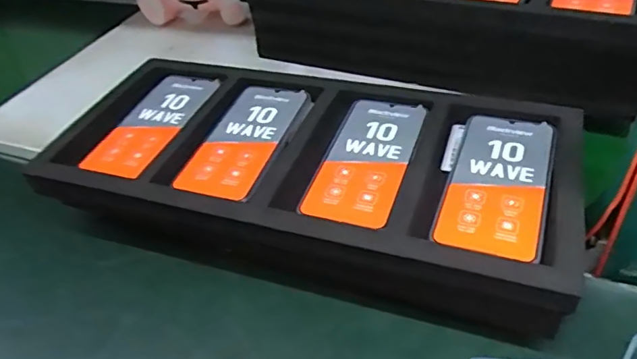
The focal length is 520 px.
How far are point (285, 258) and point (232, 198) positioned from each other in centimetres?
7.0

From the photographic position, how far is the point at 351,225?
0.418 meters

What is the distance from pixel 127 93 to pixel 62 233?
169 mm

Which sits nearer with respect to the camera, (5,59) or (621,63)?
(621,63)

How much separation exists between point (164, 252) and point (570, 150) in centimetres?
38.7

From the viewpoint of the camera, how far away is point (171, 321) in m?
0.450

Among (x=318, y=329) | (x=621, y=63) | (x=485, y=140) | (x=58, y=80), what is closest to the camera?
(x=318, y=329)

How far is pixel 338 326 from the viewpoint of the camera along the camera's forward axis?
17.11 inches

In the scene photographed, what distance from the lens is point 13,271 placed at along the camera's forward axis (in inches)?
20.21

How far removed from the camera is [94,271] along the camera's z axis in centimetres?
50.4

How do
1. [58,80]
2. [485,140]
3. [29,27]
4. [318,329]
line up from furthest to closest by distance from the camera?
[29,27] > [58,80] > [485,140] > [318,329]

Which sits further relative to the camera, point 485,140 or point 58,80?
point 58,80

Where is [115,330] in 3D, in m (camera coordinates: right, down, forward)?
(-0.175, 0.130, 0.449)

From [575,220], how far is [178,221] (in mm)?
321

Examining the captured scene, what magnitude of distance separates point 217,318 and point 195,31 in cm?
57.4

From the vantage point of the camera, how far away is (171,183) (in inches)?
18.14

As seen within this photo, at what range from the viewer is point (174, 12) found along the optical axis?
83.6 cm

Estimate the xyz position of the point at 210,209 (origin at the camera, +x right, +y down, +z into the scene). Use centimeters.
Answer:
(-8.9, 2.5, 42.9)

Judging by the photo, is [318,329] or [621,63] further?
[621,63]

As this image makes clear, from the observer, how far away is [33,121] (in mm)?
633

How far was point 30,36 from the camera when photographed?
1.082 metres

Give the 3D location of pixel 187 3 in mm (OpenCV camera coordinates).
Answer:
(-206, -278, 823)

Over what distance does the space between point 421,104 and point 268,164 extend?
168 millimetres
